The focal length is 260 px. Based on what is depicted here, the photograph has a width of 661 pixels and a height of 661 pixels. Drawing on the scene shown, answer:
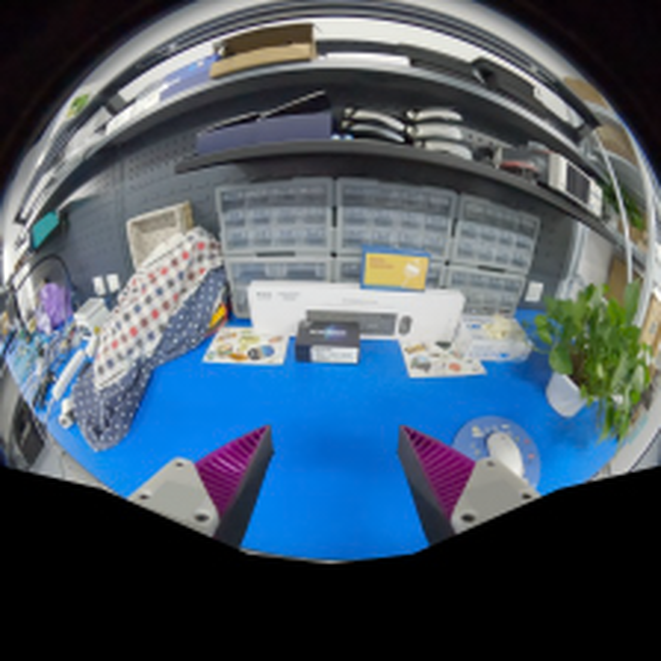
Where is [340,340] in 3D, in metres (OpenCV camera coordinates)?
(0.021, 0.024, 0.568)

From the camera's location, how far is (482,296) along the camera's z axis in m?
0.64

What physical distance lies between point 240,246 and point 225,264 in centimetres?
6.6

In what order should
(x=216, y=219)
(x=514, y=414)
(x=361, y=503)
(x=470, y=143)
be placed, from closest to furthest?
1. (x=361, y=503)
2. (x=514, y=414)
3. (x=470, y=143)
4. (x=216, y=219)

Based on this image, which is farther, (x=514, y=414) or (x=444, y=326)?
(x=444, y=326)

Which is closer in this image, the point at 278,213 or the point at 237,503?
the point at 237,503

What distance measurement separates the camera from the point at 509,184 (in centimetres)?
35.7

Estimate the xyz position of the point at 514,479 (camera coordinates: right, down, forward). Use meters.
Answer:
(0.074, 0.060, 0.069)

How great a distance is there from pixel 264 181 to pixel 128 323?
1.507 feet

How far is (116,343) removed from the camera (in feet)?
1.50

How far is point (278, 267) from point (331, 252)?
13.8 centimetres

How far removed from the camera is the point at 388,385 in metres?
0.53

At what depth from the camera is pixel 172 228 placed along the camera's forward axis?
69.5cm

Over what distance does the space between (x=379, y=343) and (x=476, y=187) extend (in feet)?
1.83

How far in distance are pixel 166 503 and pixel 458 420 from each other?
505 millimetres

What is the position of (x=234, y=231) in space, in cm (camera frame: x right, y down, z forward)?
(-24.0, -24.4, 57.9)

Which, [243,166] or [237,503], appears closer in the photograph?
[237,503]

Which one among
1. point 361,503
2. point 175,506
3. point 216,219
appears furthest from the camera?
point 216,219

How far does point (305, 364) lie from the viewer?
0.58 m

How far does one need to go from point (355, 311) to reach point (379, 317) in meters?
0.06

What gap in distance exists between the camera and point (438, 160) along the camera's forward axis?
0.34 metres

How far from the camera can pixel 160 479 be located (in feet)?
0.24

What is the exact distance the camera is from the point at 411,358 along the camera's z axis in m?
0.59
